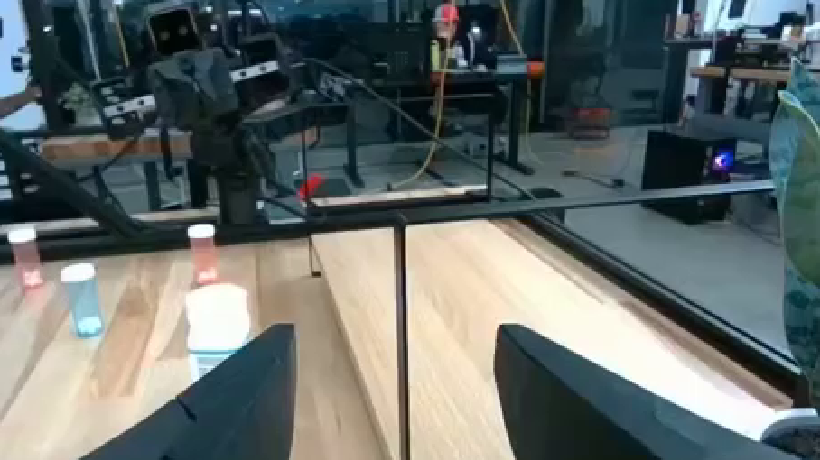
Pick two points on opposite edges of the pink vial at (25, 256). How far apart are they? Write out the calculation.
Real span: about 6.4 cm
Endpoints: (20, 230), (31, 287)
Span in pixels = sqrt((31 - 20)^2 + (287 - 230)^2) = 58 px
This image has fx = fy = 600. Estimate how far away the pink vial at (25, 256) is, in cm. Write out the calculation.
Depth = focal length * real span / span in pixels = 600 * 6.4 / 58 = 66.2 cm
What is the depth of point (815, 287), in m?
0.212
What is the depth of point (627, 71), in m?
4.503
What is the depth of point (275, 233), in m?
0.763
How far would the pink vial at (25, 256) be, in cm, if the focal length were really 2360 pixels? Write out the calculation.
Depth = focal length * real span / span in pixels = 2360 * 6.4 / 58 = 260.4 cm
